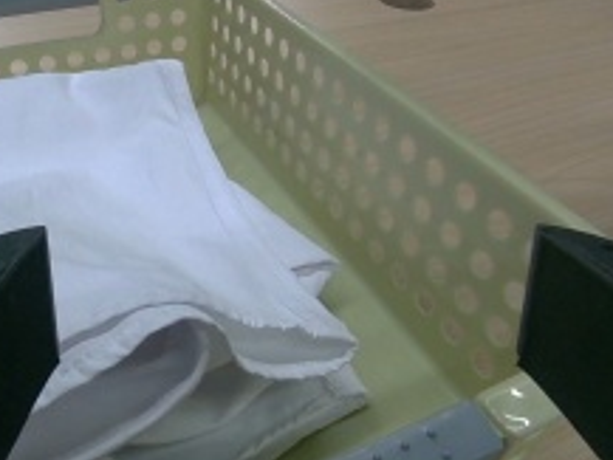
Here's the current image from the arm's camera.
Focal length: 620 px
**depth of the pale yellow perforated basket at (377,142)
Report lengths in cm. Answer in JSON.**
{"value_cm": 23.4}

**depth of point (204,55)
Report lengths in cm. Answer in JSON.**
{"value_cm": 35.3}

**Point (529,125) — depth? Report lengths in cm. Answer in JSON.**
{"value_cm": 38.6}

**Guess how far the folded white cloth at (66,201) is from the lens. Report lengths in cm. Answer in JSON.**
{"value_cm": 22.4}

